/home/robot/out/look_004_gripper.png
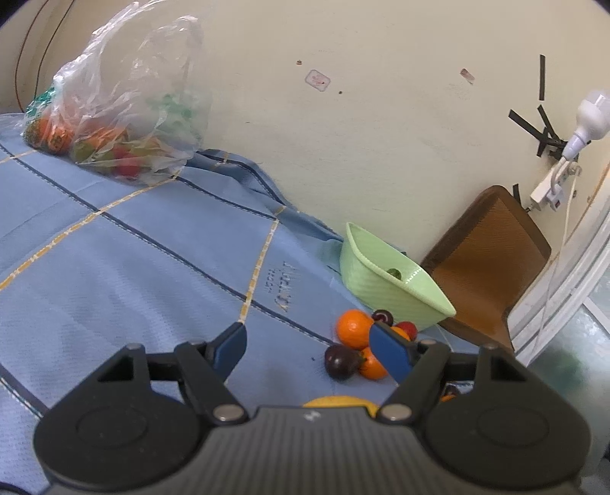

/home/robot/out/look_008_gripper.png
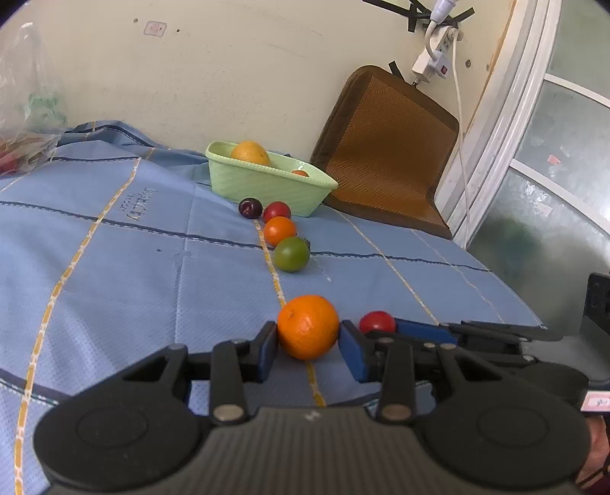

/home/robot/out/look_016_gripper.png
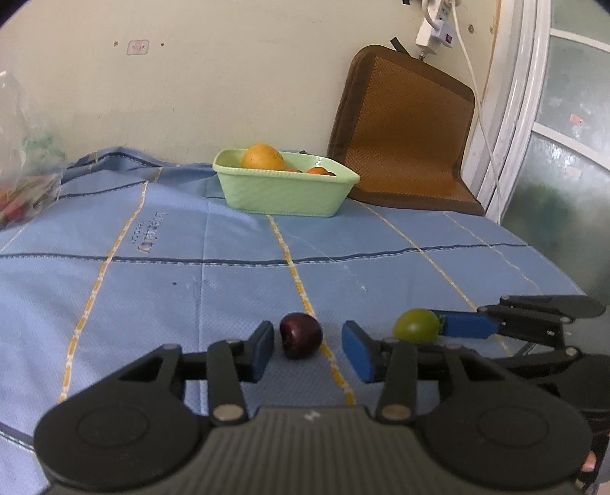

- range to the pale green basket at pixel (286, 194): 30.6 centimetres.
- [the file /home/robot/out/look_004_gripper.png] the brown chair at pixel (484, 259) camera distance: 53.1 centimetres.
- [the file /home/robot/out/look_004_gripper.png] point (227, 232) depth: 30.5 centimetres.
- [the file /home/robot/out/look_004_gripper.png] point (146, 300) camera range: 16.7 centimetres.
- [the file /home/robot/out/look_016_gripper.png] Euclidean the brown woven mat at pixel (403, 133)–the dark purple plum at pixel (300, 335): 50.4 centimetres.
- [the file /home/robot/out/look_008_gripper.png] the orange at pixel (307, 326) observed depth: 14.5 centimetres.
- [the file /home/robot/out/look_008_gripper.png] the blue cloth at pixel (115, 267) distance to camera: 16.6 centimetres.
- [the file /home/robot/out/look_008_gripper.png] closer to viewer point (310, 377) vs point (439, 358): Point (439, 358).
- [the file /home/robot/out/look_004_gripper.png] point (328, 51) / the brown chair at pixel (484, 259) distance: 50.2 centimetres.
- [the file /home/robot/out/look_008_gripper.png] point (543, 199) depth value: 49.0 centimetres.
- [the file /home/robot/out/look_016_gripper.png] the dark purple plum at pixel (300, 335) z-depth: 15.0 centimetres.
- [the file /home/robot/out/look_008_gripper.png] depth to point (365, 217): 47.9 centimetres.
